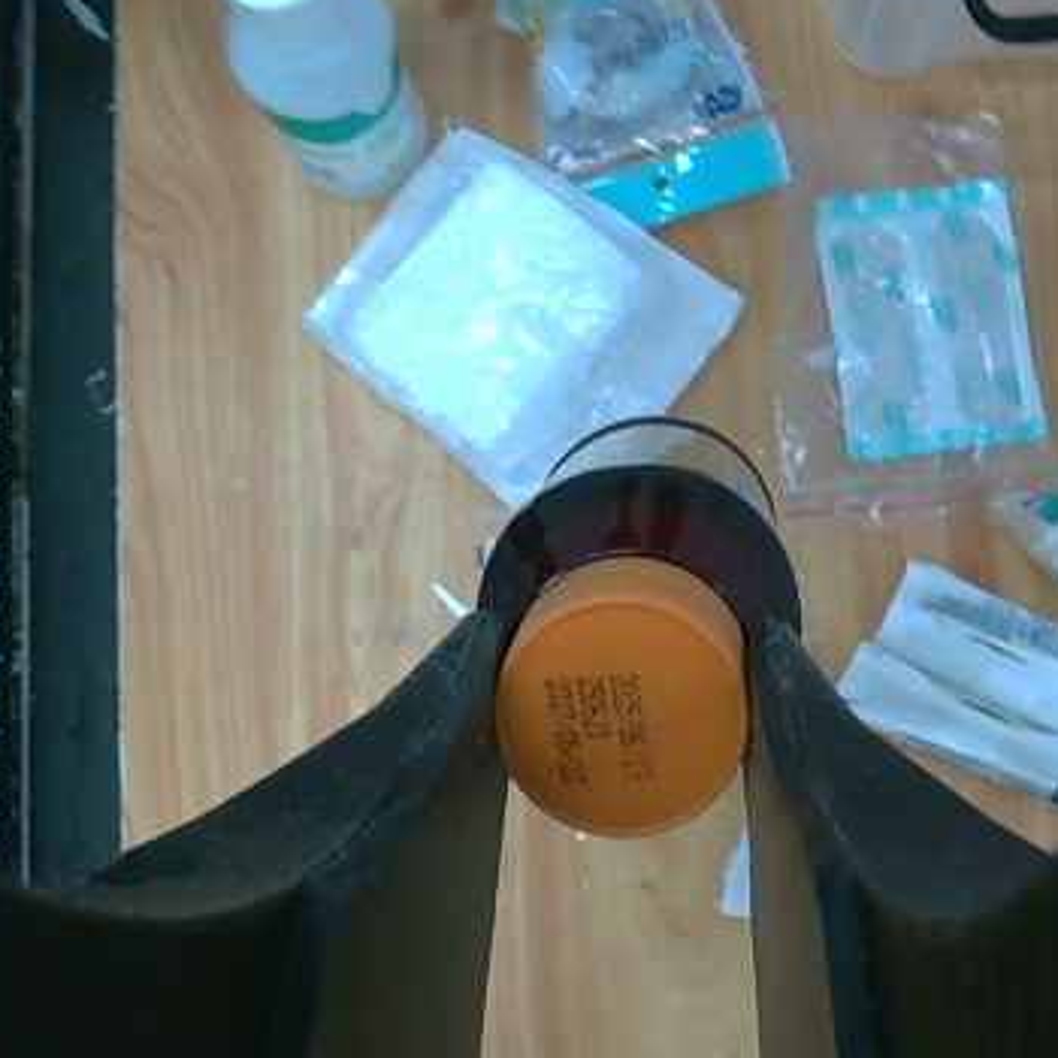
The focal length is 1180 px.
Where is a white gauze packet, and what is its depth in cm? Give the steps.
Position in the image: (503, 306)
Endpoints: (433, 431), (605, 209)
Apparent size = sqrt((605 - 433)^2 + (431 - 209)^2) = 281 px
Actual size ≈ 8.9 cm
Depth = focal length * actual size / apparent size = 1180 * 8.9 / 281 = 37.4 cm
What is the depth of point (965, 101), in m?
0.396
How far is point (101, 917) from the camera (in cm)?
4.4
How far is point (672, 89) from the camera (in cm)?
37.8
